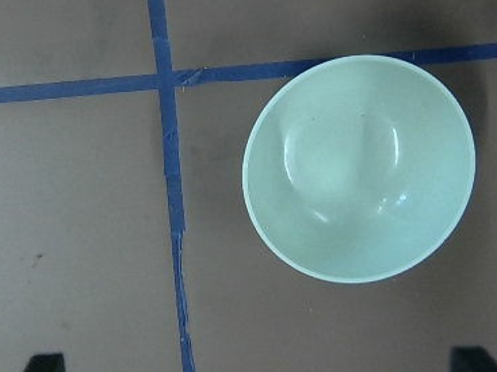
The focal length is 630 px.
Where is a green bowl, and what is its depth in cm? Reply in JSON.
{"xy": [359, 157], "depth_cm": 41.7}
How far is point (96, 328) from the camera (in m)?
0.437
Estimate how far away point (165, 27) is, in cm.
39.5
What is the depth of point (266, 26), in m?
0.399
